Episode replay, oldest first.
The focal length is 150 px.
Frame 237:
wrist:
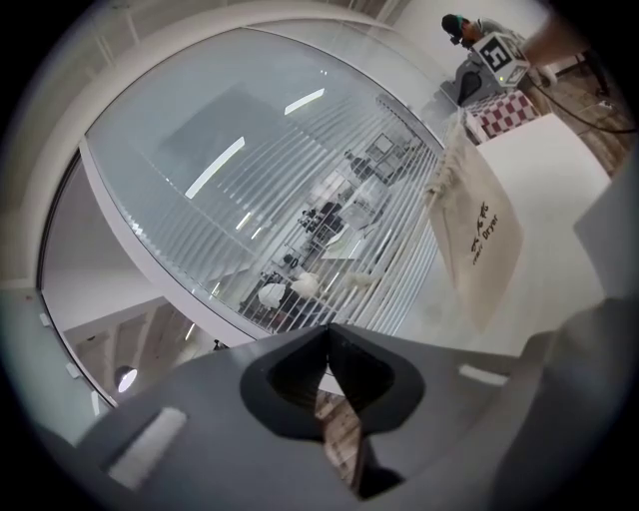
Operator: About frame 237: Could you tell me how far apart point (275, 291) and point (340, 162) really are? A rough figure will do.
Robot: The distance from point (275, 291) to point (340, 162) is 41 cm.
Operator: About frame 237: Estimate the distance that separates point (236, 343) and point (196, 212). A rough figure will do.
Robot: The straight-line distance between point (236, 343) and point (196, 212) is 32 cm.
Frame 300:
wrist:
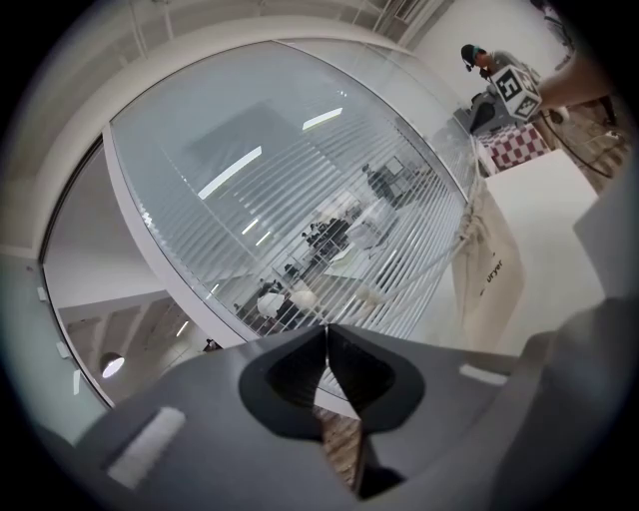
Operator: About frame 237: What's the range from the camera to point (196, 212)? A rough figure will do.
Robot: Point (196, 212) appears at a camera distance of 29 cm.
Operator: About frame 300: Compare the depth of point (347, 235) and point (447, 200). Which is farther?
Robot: Checking point (347, 235) against point (447, 200), the farther from the camera turns out to be point (447, 200).
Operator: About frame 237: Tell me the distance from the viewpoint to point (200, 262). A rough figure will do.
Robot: From where the picture was taken, point (200, 262) is about 29 cm away.
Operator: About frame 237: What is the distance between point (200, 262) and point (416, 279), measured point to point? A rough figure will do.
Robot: The straight-line distance between point (200, 262) and point (416, 279) is 59 cm.
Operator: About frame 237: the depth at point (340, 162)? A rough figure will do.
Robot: The distance from the camera to point (340, 162) comes out to 41 cm.
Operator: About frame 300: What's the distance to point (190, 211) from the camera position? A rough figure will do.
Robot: The z-distance from the camera to point (190, 211) is 31 cm.
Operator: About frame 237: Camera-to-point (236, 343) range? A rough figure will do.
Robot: The depth of point (236, 343) is 28 cm.
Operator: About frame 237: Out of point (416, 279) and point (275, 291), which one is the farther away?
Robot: As for point (416, 279) and point (275, 291), the farther away is point (416, 279).
